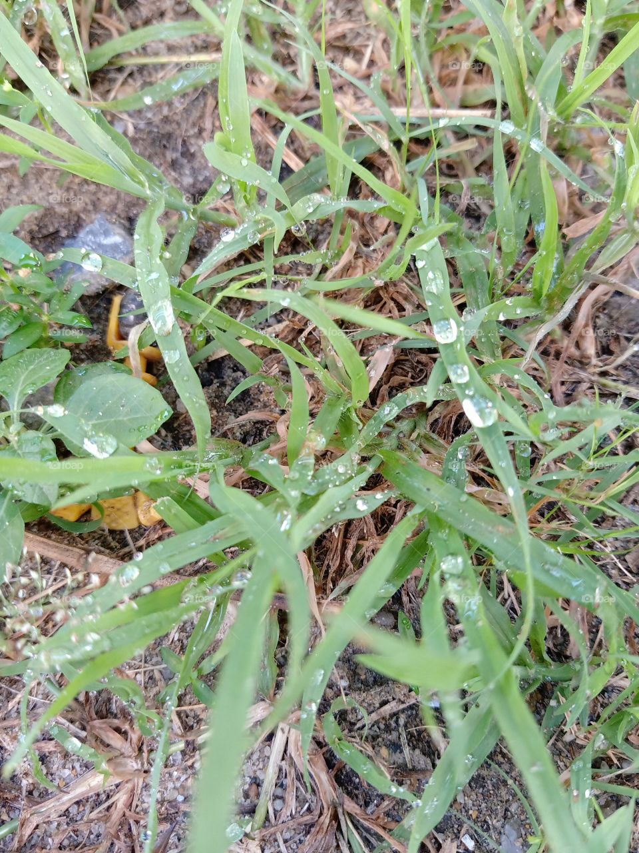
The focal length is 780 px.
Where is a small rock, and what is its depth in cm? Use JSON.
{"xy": [99, 245], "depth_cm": 26.3}
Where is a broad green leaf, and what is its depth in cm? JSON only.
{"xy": [108, 414], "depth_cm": 21.0}
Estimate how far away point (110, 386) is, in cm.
21.2
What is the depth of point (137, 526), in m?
0.249
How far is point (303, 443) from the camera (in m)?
0.204
